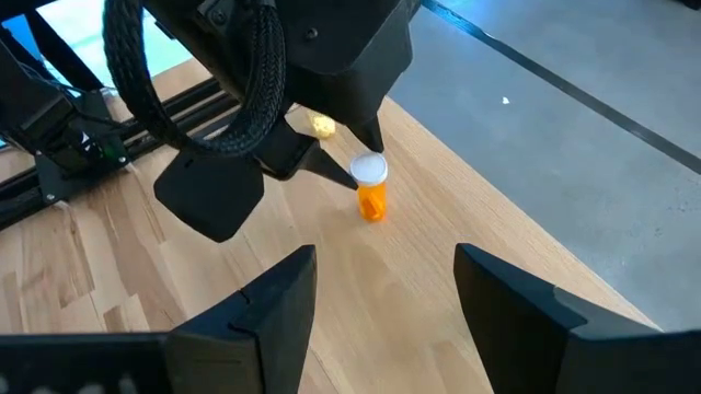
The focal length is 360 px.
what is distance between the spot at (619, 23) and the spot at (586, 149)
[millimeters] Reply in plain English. A straight line from the spot at (619, 23) to the spot at (586, 149) would be 937 millimeters long.
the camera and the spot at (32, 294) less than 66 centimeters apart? yes
